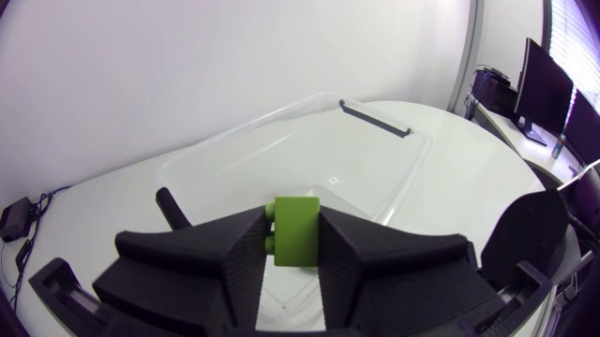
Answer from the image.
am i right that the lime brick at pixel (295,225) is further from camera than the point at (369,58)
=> No.
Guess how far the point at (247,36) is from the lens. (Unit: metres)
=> About 0.439 m.
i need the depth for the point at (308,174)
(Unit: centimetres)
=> About 42.8 cm.
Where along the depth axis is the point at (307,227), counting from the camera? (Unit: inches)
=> About 3.5 in.
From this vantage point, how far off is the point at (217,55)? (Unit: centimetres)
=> About 43.3 cm.
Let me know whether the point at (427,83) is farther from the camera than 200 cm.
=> No.
